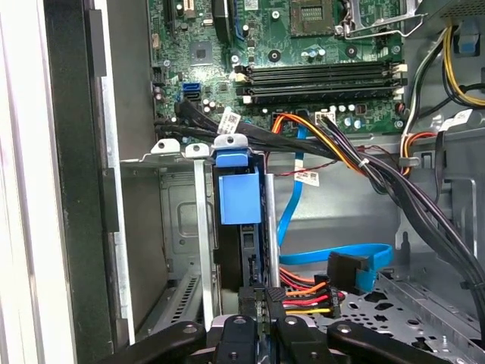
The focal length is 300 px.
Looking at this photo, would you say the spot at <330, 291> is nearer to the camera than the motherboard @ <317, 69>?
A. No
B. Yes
B.

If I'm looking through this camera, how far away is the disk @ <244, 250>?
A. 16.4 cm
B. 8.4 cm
A.

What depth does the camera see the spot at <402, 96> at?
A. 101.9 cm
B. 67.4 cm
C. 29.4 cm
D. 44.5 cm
C.

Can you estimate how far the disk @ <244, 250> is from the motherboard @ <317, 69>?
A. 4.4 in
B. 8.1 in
B.

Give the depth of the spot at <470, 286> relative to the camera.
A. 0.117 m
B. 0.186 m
B.

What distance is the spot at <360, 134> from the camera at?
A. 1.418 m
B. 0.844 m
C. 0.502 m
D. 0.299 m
D.

